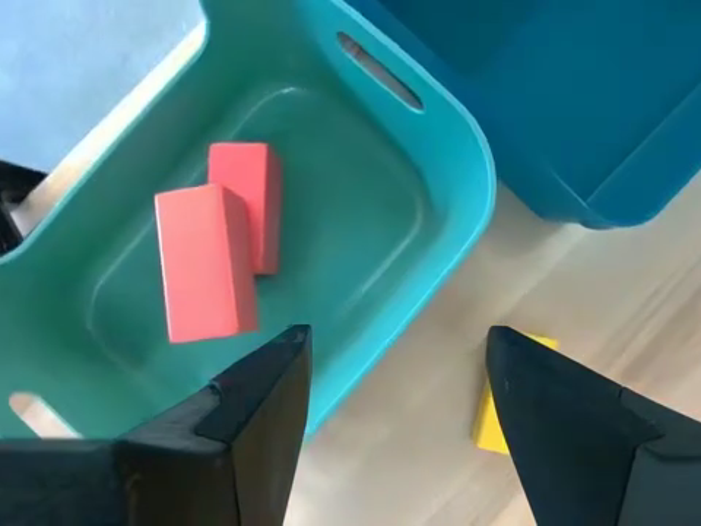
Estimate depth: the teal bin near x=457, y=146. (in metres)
~0.186 m

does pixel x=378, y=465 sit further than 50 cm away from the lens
nope

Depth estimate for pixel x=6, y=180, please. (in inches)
~9.9 in

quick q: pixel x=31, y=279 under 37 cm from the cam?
yep

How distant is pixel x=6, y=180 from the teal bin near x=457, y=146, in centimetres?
~23.2 cm

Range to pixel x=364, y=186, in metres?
~0.246 m

